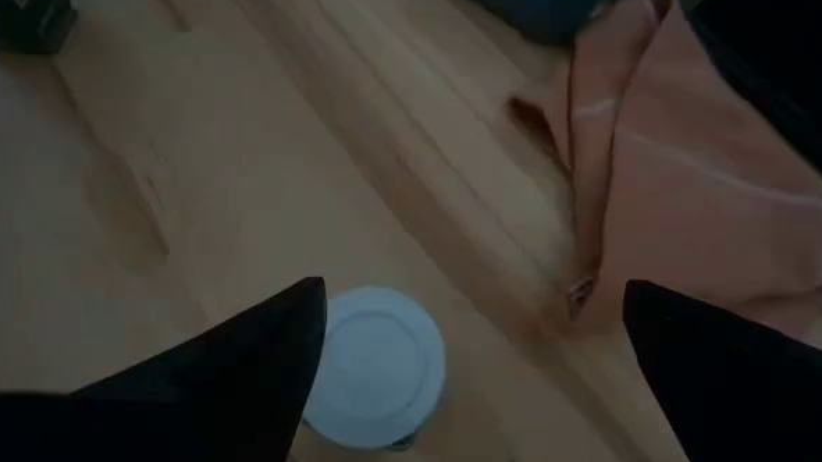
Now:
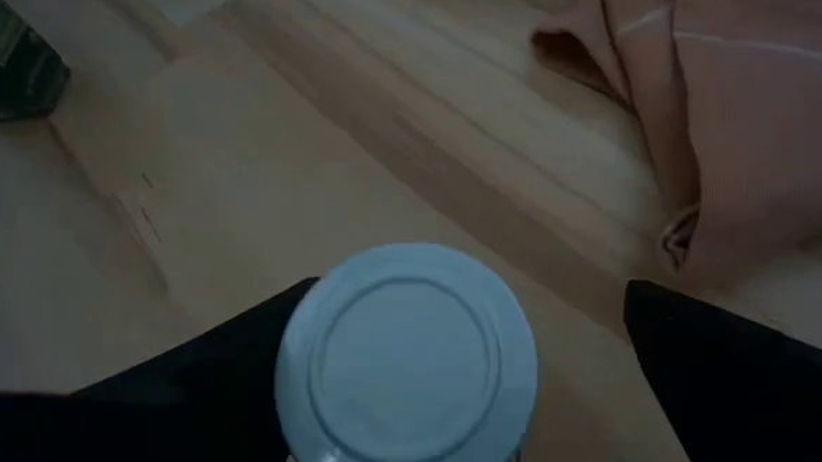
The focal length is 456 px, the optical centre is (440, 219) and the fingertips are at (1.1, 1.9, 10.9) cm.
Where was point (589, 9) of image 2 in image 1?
[558, 86]
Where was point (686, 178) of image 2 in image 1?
[594, 251]
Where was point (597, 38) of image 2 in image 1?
[558, 115]
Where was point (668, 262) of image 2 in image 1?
[567, 312]
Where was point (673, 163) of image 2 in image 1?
[589, 236]
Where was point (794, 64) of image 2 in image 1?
[691, 175]
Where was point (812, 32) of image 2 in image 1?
[710, 151]
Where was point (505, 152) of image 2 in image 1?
[466, 191]
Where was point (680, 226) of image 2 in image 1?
[581, 288]
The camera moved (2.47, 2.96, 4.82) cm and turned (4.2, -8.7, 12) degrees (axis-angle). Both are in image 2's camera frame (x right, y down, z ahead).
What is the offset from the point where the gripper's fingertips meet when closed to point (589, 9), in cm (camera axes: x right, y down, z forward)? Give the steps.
Same point in image 1: (558, 86)
Lens distortion: small
Corrected for the turn = (558, 86) rotated by (-4.2, 8.7, -12) degrees = (603, 87)
Disparity in y = 87 − 9 = 78 px
Pixels from centre = 87 − 219 = -132 px
Depth = (focal length × move down − pixels from centre × move ahead) / disparity = (456 × 2.96 − (-132) × 4.82) / 78 = (1349.76 − (-636.24)) / 78 = 1986 / 78 = 25.5 cm
Right of the camera ≈ 8.4 cm
Down from the camera ≈ -11.9 cm
From the fingertips = (right, down, depth) − fingertips = (8.4, -11.9, 25.5) − (1.1, 1.9, 10.9) = (7.3, -13.8, 14.6) cm
Between the fingers? no
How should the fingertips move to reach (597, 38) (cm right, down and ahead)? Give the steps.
Same point in image 1: (558, 115)
Lens distortion: small
Corrected for the turn = (558, 115) rotated by (-4.2, 8.7, -12) degrees = (610, 115)
Disparity in y = 115 − 38 = 77 px
Pixels from centre = 115 − 219 = -104 px
Depth = (focal length × move down − pixels from centre × move ahead) / disparity = (456 × 2.96 − (-104) × 4.82) / 77 = (1349.76 − (-501.28)) / 77 = 1851.04 / 77 = 24.0 cm
Right of the camera = (x − centre x) × depth / focal length = (597 − 440) × 24.0 / 456 = 8.3 cm
Down from the camera = (y − centre y) × depth / focal length = (38 − 219) × 24.0 / 456 = -9.5 cm
From the fingertips = (right, down, depth) − fingertips = (8.3, -9.5, 24.0) − (1.1, 1.9, 10.9) = (7.2, -11.4, 13.1) cm
Between the fingers? no
